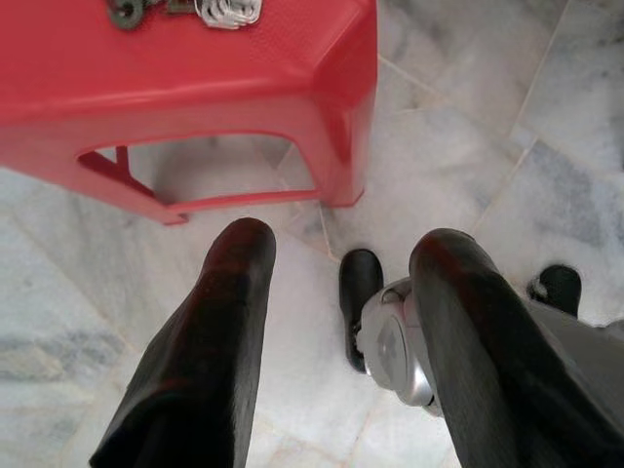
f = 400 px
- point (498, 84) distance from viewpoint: 0.66 m.
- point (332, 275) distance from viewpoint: 0.66 m.
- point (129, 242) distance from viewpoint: 0.66 m.
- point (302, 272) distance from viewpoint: 0.66 m.
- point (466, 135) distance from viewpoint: 0.66 m.
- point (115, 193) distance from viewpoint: 0.42 m.
